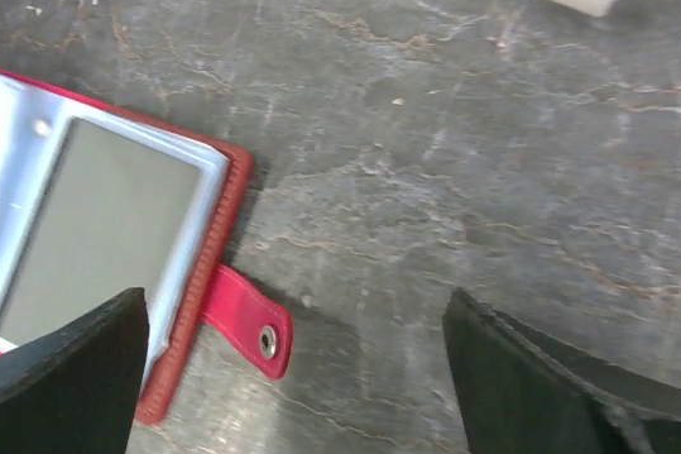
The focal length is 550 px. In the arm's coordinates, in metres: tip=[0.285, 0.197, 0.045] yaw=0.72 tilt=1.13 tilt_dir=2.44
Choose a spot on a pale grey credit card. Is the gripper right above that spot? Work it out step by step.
Pale grey credit card: at (99, 229)
Spot straight below the gripper: (330, 309)
Gap right in the picture ≈ -0.078 m
Gap up in the picture ≈ 0.029 m
Picture right, in the arm's axes = (cos(yaw), sin(yaw)) = (cos(0.72), sin(0.72)) = (0.752, 0.659)
Picture up, in the arm's axes = (-sin(yaw), cos(yaw)) = (-0.659, 0.752)
Move = gap right · picture right + gap up · picture up = -0.078 · (0.752, 0.659) + 0.029 · (-0.659, 0.752) = (-0.078, -0.030) m
New position = tip + move = (0.285, 0.197) + (-0.078, -0.030) = (0.207, 0.167) m
Distance to move = √((-0.078)² + (-0.030)²) = 0.084 m
Lined up (within 0.02 m)? 0.084 ≥ 0.02, so no
